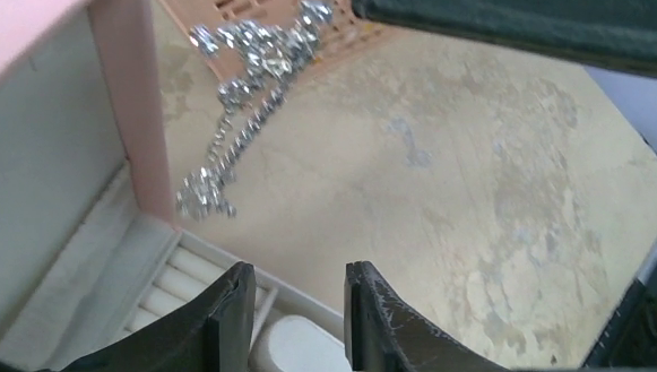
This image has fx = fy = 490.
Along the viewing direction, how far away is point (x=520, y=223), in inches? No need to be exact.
19 inches
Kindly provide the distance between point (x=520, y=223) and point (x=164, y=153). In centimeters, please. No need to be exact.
39 centimeters
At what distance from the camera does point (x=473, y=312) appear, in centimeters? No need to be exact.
42 centimeters
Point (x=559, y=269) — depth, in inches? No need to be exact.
19 inches
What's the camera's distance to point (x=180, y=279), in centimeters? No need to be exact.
27 centimeters
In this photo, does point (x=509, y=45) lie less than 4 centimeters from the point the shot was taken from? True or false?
false
